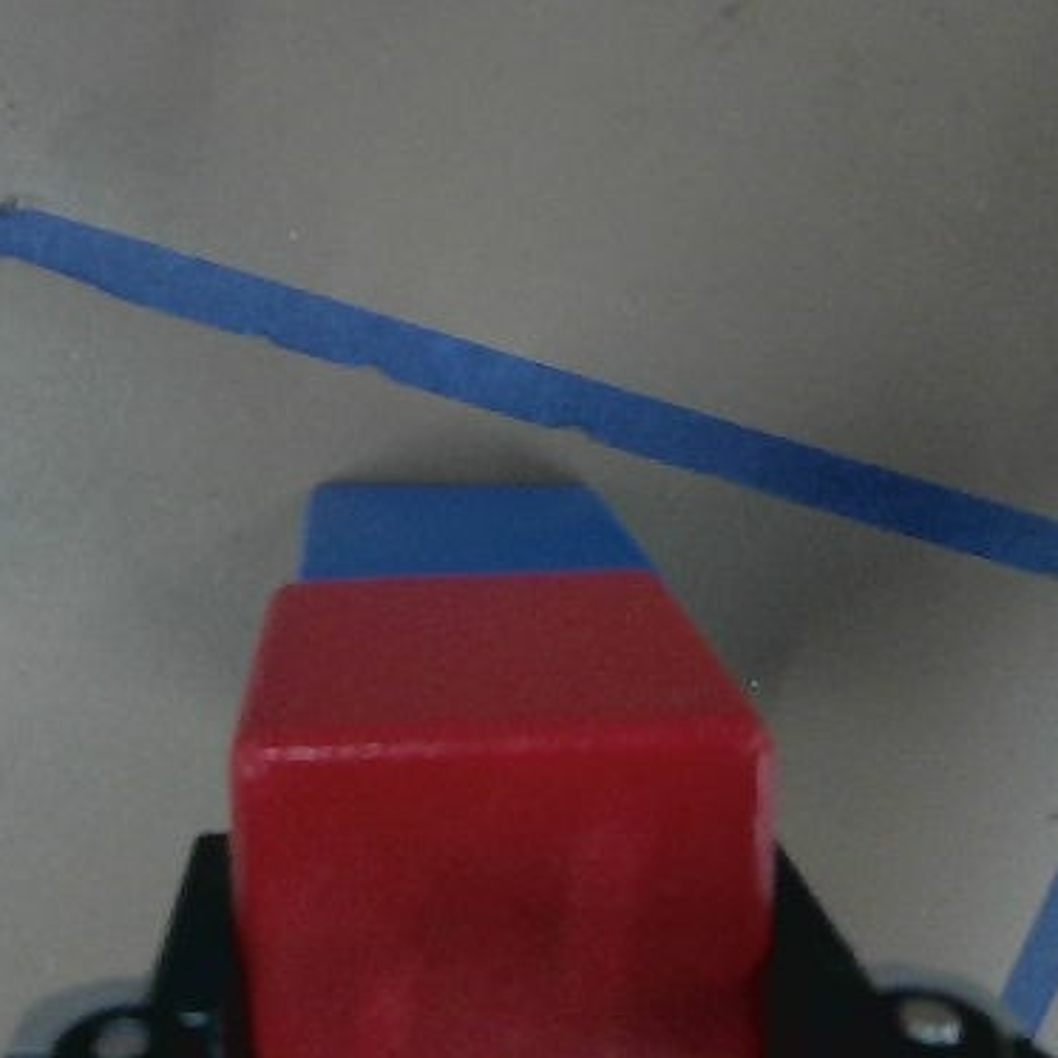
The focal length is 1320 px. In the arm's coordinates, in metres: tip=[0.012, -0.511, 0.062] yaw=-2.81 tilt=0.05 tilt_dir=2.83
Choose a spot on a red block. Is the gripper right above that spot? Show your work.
Red block: pixel (506, 821)
Going straight down, the gripper lands at: (480, 900)
Gap right in the image ≈ -0.002 m
Gap up in the image ≈ 0.026 m
Image right, in the arm's axes = (cos(yaw), sin(yaw)) = (cos(-2.81), sin(-2.81)) = (-0.946, -0.326)
Image up, in the arm's axes = (-sin(yaw), cos(yaw)) = (0.326, -0.946)
Move = gap right × image right + gap up × image up = -0.002 × (-0.946, -0.326) + 0.026 × (0.326, -0.946) = (0.010, -0.024) m
New position = tip + move = (0.012, -0.511) + (0.010, -0.024) = (0.022, -0.535) m
Length of the move = √(0.010² + (-0.024)²) = 0.026 m
Lined up (within 0.02 m)? 0.026 ≥ 0.02, so no
